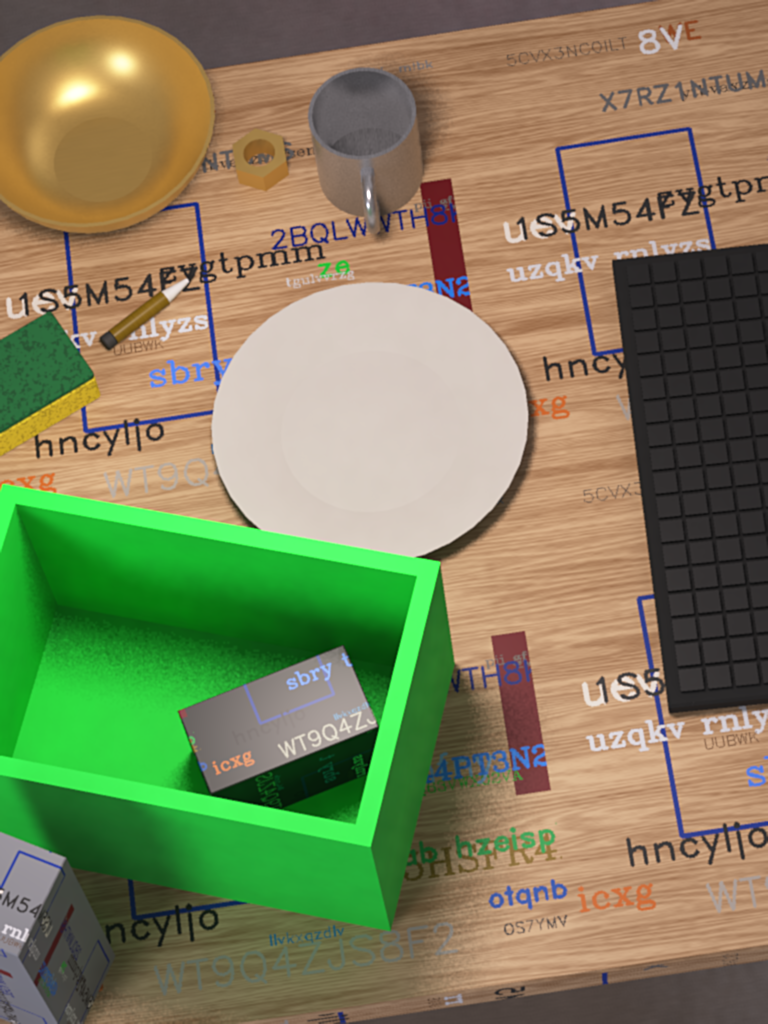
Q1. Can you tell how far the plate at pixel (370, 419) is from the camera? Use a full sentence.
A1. The range from the camera to the plate at pixel (370, 419) is 2.30 metres.

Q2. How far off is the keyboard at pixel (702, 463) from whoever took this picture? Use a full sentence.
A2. The image puts the keyboard at pixel (702, 463) at a depth of 2.26 metres.

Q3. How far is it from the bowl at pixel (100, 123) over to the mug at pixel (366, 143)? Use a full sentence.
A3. The distance separating the bowl at pixel (100, 123) and the mug at pixel (366, 143) is roughly 0.21 metres.

